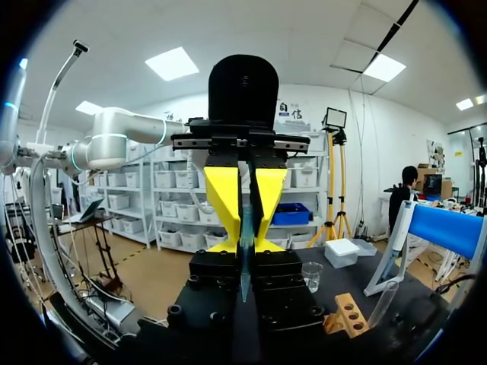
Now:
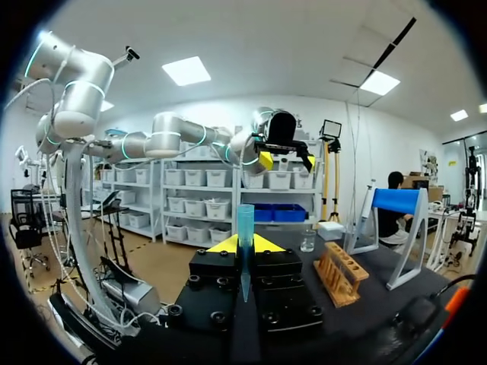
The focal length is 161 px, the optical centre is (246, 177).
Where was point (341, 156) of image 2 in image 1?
[346, 148]
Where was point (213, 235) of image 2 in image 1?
[208, 240]
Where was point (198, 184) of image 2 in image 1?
[190, 186]
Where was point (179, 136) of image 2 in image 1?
[125, 137]
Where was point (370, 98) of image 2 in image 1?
[375, 85]
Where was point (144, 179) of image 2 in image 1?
[134, 182]
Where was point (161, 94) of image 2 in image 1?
[150, 92]
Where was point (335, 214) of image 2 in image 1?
[343, 213]
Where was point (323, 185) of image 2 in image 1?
[329, 182]
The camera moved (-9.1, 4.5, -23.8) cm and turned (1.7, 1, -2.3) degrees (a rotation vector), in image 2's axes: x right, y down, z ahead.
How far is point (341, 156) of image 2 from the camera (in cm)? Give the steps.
Match in image 1: (346, 148)
Lens distortion: too large to triangulate
Depth ≈ 245.1 cm
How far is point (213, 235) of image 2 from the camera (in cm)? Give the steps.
Match in image 1: (208, 240)
Lens distortion: too large to triangulate
Depth ≈ 214.0 cm
